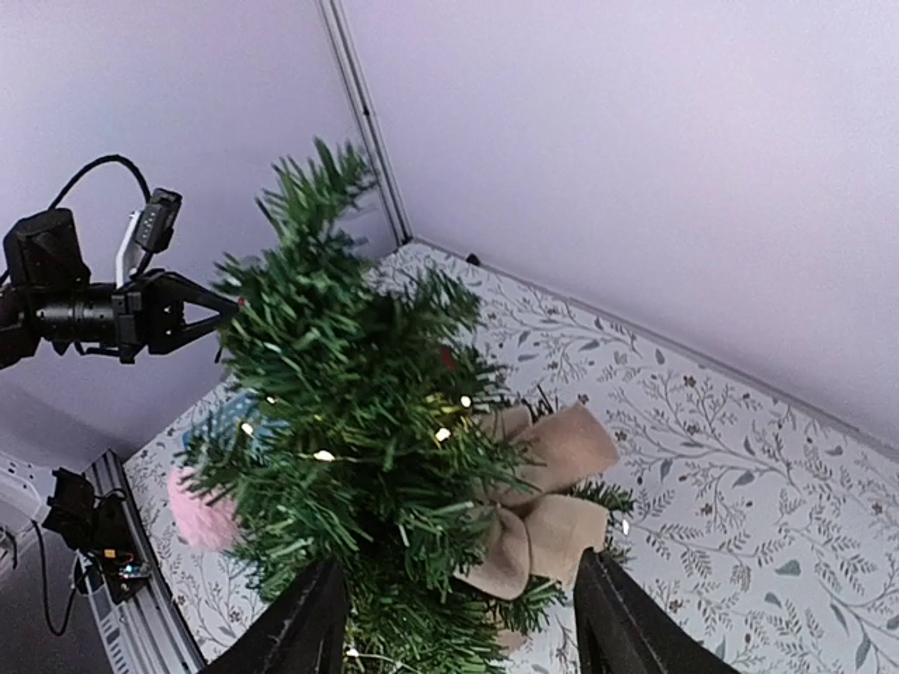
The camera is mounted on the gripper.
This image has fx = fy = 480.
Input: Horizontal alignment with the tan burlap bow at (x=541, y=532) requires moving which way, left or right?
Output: right
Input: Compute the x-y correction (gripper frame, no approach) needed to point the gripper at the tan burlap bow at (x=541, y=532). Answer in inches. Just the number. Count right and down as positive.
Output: (1.5, 3.1)
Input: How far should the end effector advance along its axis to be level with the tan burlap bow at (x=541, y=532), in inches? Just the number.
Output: 3.2
